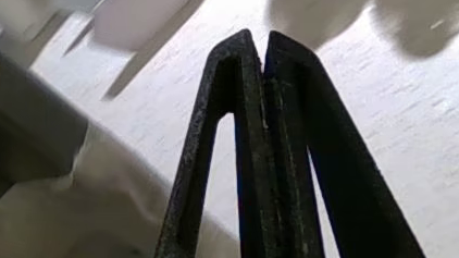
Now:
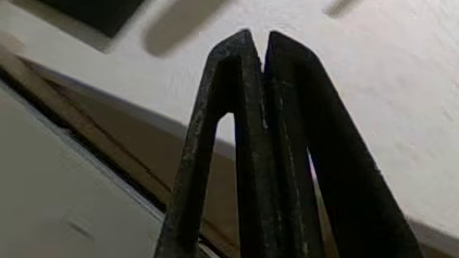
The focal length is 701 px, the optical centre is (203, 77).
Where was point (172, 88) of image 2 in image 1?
out of view
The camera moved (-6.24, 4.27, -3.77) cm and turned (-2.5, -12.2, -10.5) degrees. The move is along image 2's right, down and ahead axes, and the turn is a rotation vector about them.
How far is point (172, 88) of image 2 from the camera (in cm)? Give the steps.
Match in image 1: out of view, so can't triangulate
Depth ≈ 65.7 cm
